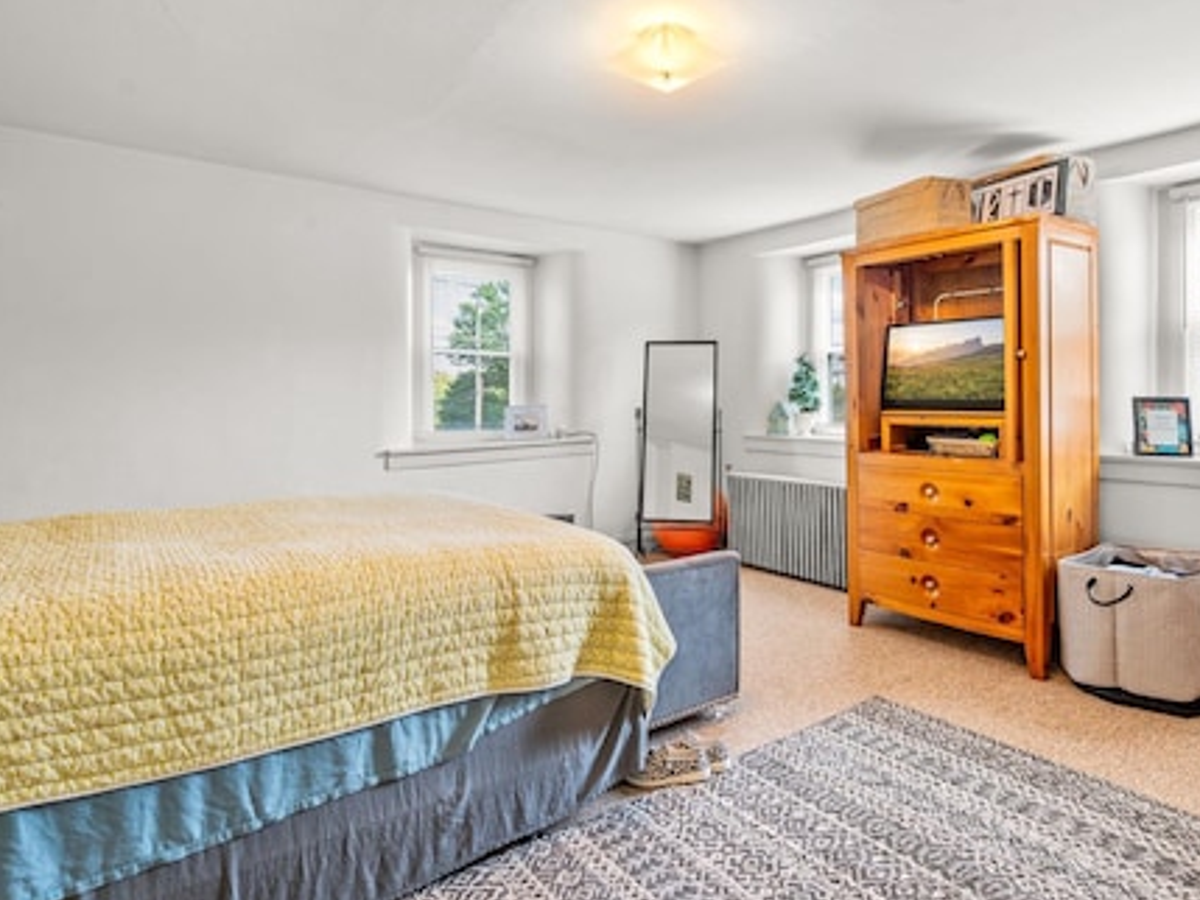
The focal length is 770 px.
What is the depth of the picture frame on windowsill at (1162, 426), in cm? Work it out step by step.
Edge pixels: (1132, 426), (1192, 426)
Real size ≈ 25.8 cm
Size in pixels = 1192 − 1132 = 60 px
Distance from the camera = focal length × real size ÷ size in pixels = 770 × 25.8 ÷ 60 = 331.1 cm
